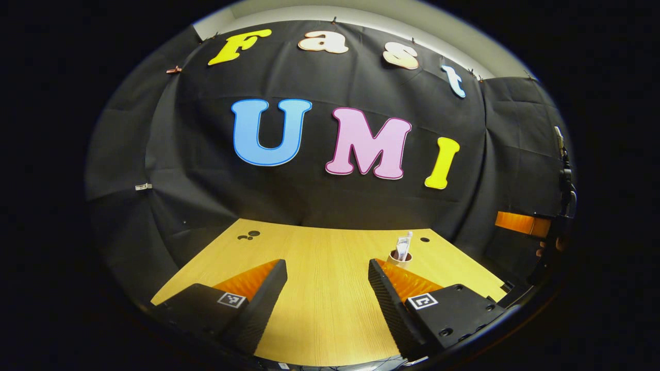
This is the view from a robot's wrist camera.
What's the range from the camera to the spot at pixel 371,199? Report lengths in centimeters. About 74.1cm
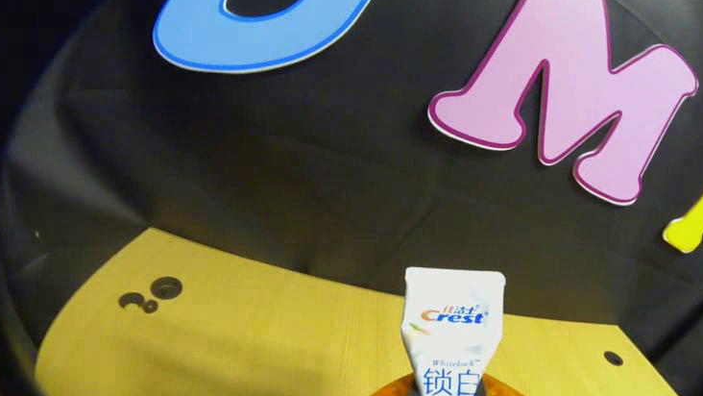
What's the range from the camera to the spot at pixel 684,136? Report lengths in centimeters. About 25.1cm
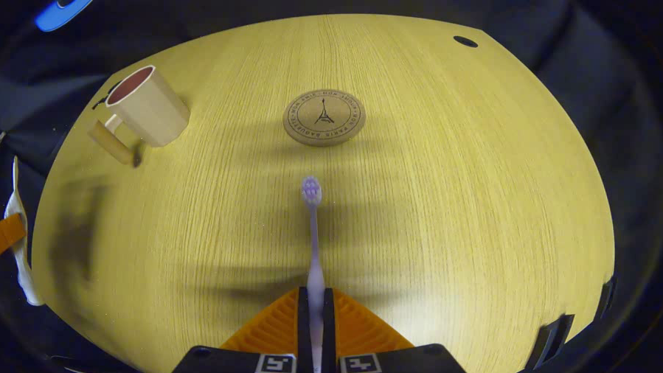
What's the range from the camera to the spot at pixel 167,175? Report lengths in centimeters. About 22.9cm
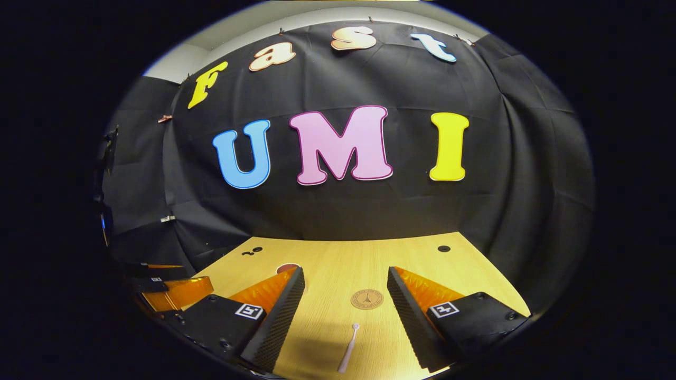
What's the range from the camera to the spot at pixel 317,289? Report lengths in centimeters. About 43.8cm
